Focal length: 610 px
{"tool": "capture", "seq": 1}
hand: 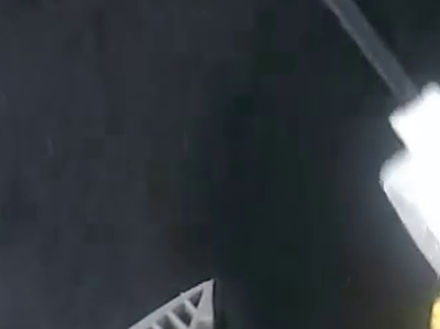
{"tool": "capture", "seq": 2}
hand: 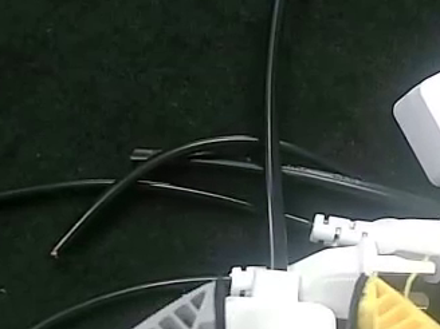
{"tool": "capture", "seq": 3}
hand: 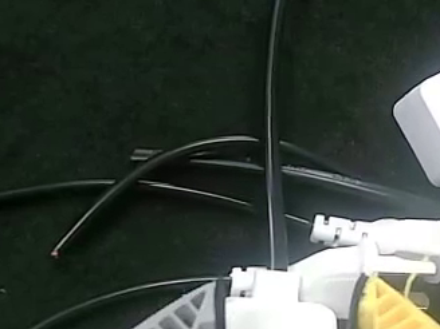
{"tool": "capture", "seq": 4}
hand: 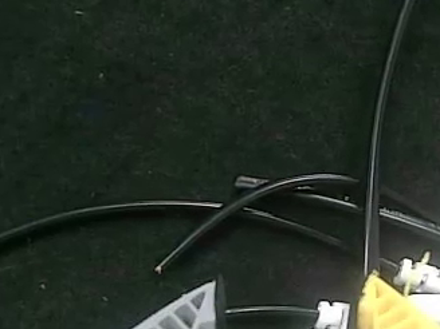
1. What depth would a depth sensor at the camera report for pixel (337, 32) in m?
0.189
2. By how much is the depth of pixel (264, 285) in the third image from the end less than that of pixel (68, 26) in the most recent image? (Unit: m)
0.033
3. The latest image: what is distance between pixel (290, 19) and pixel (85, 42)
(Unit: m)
0.060
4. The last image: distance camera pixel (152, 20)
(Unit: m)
0.180
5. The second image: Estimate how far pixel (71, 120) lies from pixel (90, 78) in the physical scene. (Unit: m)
0.013
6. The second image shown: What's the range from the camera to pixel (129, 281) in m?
0.156
